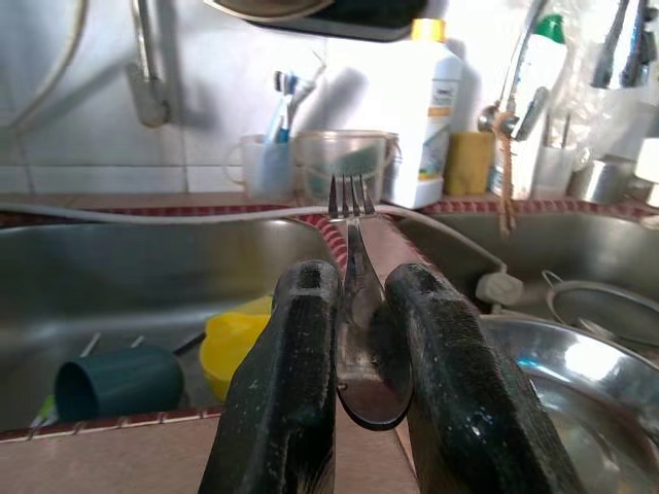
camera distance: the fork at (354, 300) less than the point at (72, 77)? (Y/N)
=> Y
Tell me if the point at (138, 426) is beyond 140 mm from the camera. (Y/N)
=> Y
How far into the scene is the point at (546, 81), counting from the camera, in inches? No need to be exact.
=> 22 in
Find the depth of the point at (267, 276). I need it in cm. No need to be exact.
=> 54 cm
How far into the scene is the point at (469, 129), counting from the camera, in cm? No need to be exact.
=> 63 cm
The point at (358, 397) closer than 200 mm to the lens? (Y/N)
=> Y
